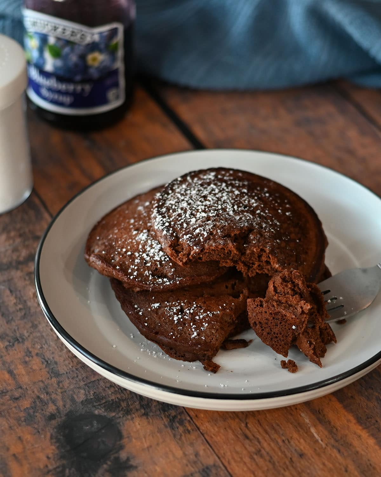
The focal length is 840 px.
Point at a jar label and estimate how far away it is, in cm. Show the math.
Pixel: (74, 65)
Edges: (24, 24), (122, 102)
Apparent span = √((122 - 24)² + (102 - 24)²) = 125 px
Physical span ≈ 8.9 cm
Depth = focal length × physical span / apparent span = 840 × 8.9 / 125 = 59.8 cm
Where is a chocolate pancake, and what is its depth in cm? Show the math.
Pixel: (239, 224)
Edges: (155, 203), (326, 244)
Apparent span = √((326 - 155)² + (244 - 203)²) = 176 px
Physical span ≈ 9.8 cm
Depth = focal length × physical span / apparent span = 840 × 9.8 / 176 = 46.8 cm
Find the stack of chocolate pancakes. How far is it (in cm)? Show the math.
Pixel: (204, 255)
Edges: (113, 288), (317, 217)
Apparent span = √((317 - 113)² + (288 - 217)²) = 216 px
Physical span ≈ 11.9 cm
Depth = focal length × physical span / apparent span = 840 × 11.9 / 216 = 46.3 cm
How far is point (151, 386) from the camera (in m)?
0.412
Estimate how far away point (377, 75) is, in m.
0.698
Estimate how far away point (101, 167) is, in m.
0.613
